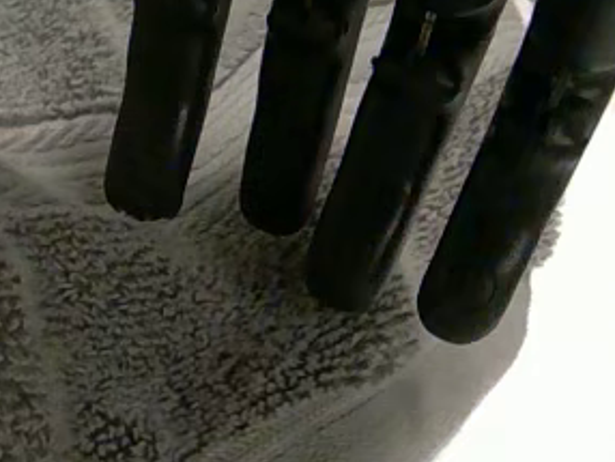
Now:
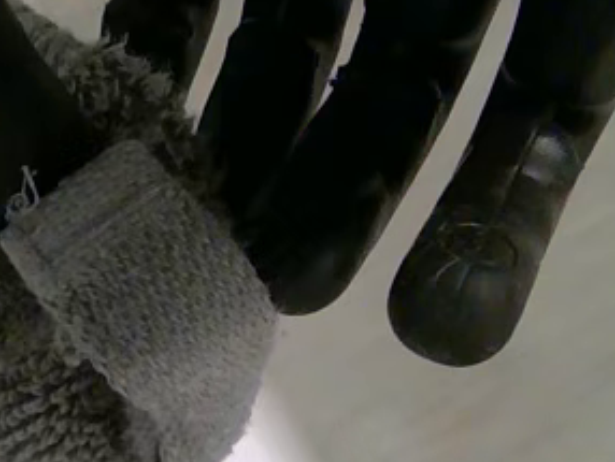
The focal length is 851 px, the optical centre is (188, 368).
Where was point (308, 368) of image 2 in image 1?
out of view
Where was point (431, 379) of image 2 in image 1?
out of view
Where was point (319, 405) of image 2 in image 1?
out of view
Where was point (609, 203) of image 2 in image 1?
out of view
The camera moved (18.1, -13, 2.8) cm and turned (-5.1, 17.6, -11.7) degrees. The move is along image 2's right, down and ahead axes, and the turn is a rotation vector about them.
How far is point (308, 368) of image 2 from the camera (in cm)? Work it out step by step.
Match in image 1: out of view, so can't triangulate
Depth by eye ~ 61.4 cm
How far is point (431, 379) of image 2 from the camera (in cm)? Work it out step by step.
Match in image 1: out of view, so can't triangulate
Depth by eye ~ 57.8 cm
